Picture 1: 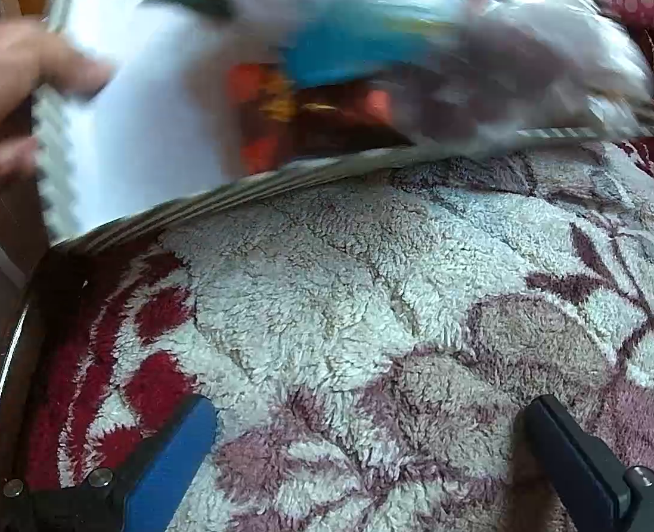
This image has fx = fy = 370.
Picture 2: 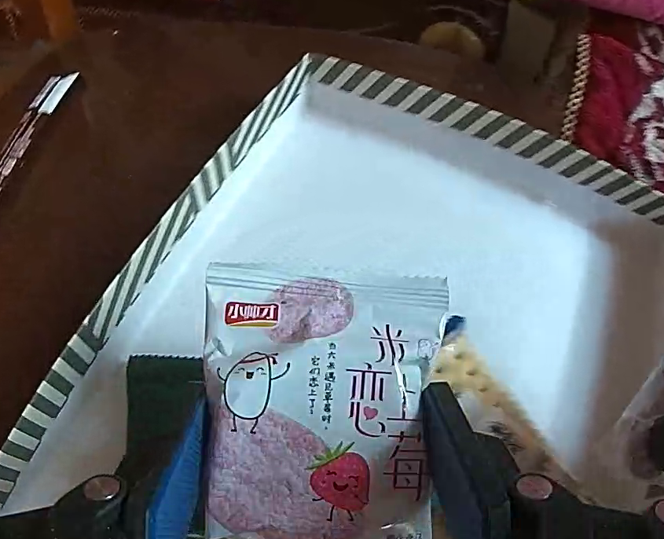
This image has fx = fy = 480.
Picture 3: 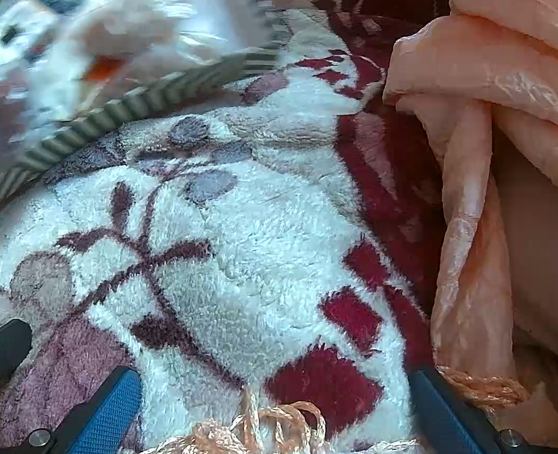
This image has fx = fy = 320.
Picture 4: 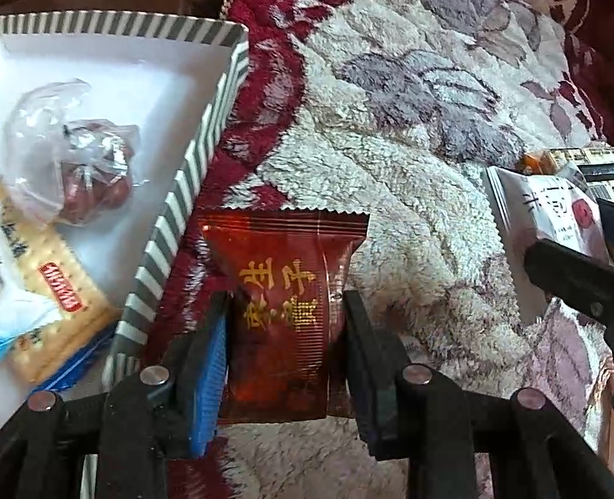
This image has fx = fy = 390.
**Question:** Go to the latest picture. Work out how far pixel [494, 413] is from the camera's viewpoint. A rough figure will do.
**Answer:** about 7 centimetres

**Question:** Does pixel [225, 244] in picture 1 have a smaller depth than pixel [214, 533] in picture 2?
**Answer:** no

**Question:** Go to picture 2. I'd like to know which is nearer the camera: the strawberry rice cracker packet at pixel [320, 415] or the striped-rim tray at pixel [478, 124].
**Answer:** the strawberry rice cracker packet

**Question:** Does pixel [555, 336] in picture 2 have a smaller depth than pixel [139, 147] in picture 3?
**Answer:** no

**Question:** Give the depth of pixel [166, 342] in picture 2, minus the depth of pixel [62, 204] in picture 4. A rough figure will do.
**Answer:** 6 centimetres

